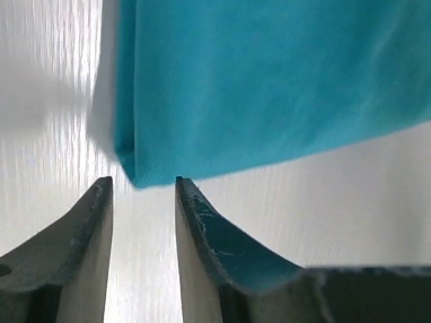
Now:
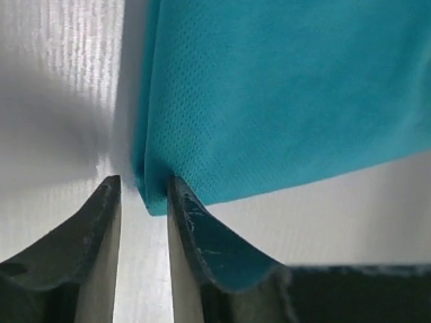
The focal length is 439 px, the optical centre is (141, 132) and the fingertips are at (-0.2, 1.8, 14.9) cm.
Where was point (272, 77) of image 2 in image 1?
[236, 64]
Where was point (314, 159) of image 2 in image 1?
[282, 139]
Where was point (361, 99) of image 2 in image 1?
[320, 83]
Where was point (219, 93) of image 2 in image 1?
[191, 80]
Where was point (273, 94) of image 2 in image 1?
[240, 80]
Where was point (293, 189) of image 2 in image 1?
[268, 167]
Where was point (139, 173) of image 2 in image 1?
[121, 152]
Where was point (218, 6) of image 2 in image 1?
[183, 1]
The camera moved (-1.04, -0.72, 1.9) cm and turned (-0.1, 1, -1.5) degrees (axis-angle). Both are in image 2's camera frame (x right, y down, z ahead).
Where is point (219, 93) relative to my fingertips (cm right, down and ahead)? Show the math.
Same point in image 1: (191, 80)
Lens distortion: small
Corrected for the turn = (191, 80) rotated by (0.1, -1, 1.5) degrees = (185, 81)
Parallax in x = 185 - 219 = -34 px
Pixels from centre = 185 - 141 = 44 px
Depth = (focal length · move right - pixels from centre · move ahead) / parallax = (439 · (-1.04) - 44 · 1.9) / (-34) = (-456.56 - 83.6) / (-34) = -540.16 / (-34) = 15.9 cm
Right of the camera = (x - centre x) · depth / focal length = (219 - 141) · 15.9 / 439 = 2.8 cm
Down from the camera = (y - centre y) · depth / focal length = (93 - 132) · 15.9 / 439 = -1.4 cm
Offset = (right, down, depth) - fingertips = (2.8, -1.4, 15.9) - (-0.2, 1.8, 14.9) = (3.0, -3.2, 1.0) cm
Is that point where the fingertips would close? no
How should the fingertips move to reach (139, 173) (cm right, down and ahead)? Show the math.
Same point in image 1: (121, 152)
Lens distortion: small
Corrected for the turn = (121, 152) rotated by (0.1, -1, 1.5) degrees = (113, 151)
Parallax in x = 113 - 139 = -26 px
Pixels from centre = 113 - 141 = -28 px
Depth = (focal length · move right - pixels from centre · move ahead) / parallax = (439 · (-1.04) - (-28) · 1.9) / (-26) = (-456.56 - (-53.2)) / (-26) = -403.36 / (-26) = 15.5 cm
Right of the camera = (x - centre x) · depth / focal length = (139 - 141) · 15.5 / 439 = -0.1 cm
Down from the camera = (y - centre y) · depth / focal length = (173 - 132) · 15.5 / 439 = 1.4 cm
Offset = (right, down, depth) - fingertips = (-0.1, 1.4, 15.5) - (-0.2, 1.8, 14.9) = (0.1, -0.4, 0.6) cm
Is that point where the fingertips would close? maybe
